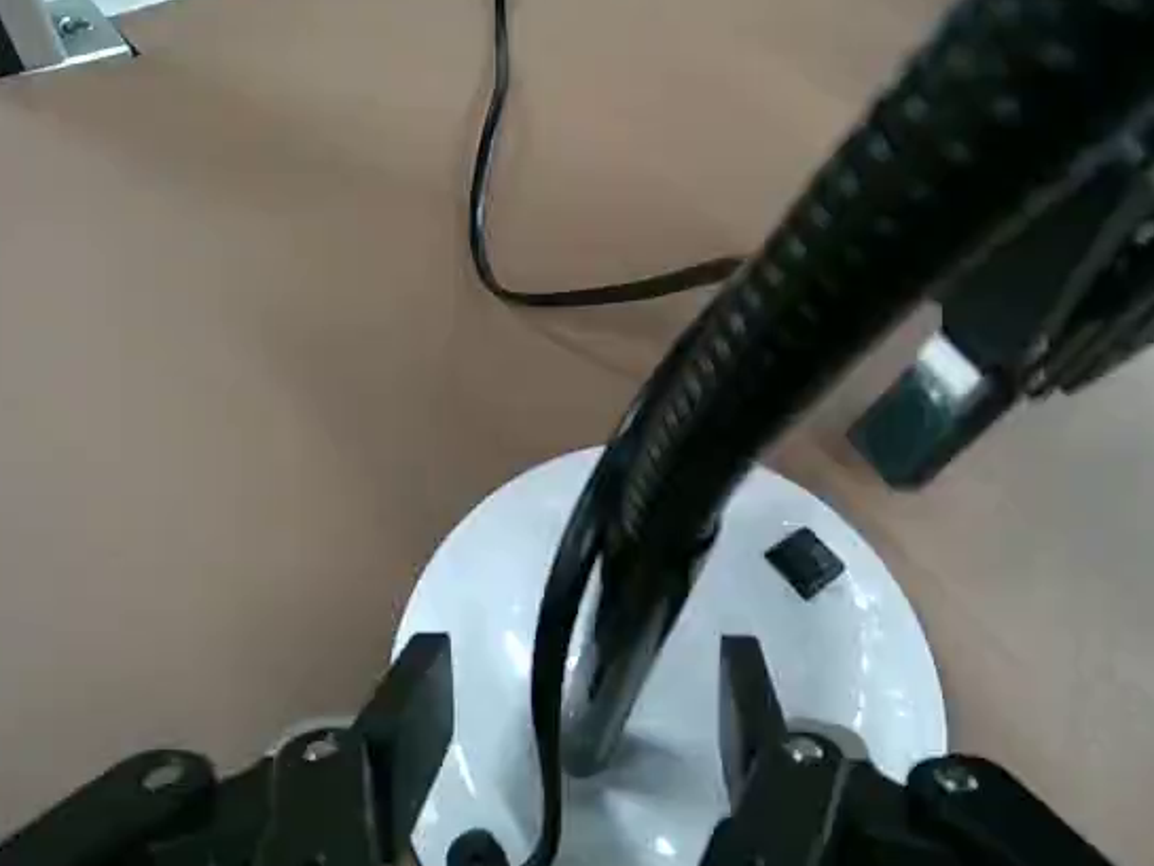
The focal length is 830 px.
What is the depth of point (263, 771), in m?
0.103
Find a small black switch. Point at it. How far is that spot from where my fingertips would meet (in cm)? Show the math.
Where the fingertips would meet: pixel (589, 672), depth ≈ 15.6 cm
Small black switch: pixel (807, 566), depth ≈ 21.9 cm
Ahead = object depth - fingertip depth = 21.9 - 15.6 = 6.3 cm
Right of the fingertips ≈ 5.5 cm
Down from the fingertips ≈ -0.8 cm
Distance = sqrt(ahead^2 + right^2 + down^2) = sqrt(6.3^2 + 5.5^2 + (-0.8)^2) = 8.4 cm
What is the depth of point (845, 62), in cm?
40.6
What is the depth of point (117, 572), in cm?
20.7
